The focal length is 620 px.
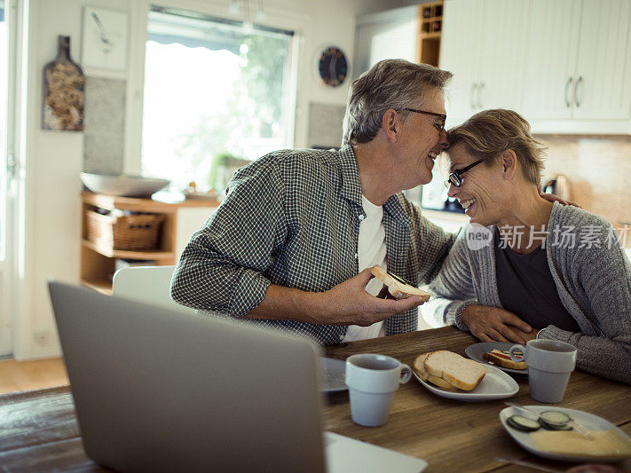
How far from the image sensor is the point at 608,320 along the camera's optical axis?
1363mm

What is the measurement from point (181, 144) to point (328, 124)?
1.17 m

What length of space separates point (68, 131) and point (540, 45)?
2804mm

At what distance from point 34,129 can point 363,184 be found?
2.56 metres

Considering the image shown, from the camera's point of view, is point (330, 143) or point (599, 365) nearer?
point (599, 365)

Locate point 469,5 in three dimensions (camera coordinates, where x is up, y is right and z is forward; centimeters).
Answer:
(147, 98, 399)

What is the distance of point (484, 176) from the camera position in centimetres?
162

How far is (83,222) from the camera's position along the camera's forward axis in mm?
3848

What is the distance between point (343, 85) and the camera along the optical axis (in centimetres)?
483

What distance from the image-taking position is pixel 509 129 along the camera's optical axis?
1.59 metres

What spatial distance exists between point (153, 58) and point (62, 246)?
1.36 meters

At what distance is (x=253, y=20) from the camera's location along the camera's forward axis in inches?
169

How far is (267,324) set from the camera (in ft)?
5.18

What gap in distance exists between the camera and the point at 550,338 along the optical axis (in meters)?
1.40

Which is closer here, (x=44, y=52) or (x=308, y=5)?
(x=44, y=52)

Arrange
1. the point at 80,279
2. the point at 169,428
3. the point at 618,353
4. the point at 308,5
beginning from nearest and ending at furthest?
the point at 169,428
the point at 618,353
the point at 80,279
the point at 308,5

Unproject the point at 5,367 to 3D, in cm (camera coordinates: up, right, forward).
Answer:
(-76, -179, 358)

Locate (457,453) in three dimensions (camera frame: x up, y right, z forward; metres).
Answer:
(-0.31, 0.20, 0.89)

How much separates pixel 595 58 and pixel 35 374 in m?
3.52

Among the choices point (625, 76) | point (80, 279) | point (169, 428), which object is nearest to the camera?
point (169, 428)

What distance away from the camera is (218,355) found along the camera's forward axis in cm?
67

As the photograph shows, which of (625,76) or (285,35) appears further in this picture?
(285,35)

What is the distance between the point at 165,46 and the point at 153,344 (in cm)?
379
